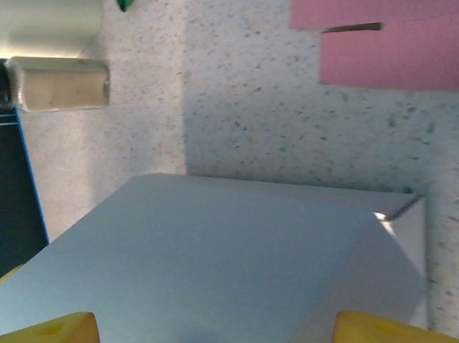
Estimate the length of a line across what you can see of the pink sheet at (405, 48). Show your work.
Physical size ≈ 2.5 cm
Endpoints: (405, 22), (405, 88)
Size in pixels = 88 - 22 = 66 px
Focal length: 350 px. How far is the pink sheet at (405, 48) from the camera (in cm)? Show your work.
Depth = focal length * physical size / size in pixels = 350 * 2.5 / 66 = 13.3 cm
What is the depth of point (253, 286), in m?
0.12
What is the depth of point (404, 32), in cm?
13.1
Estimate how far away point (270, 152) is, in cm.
20.9
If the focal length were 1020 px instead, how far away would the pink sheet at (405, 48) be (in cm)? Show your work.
Depth = focal length * physical size / size in pixels = 1020 * 2.5 / 66 = 38.6 cm
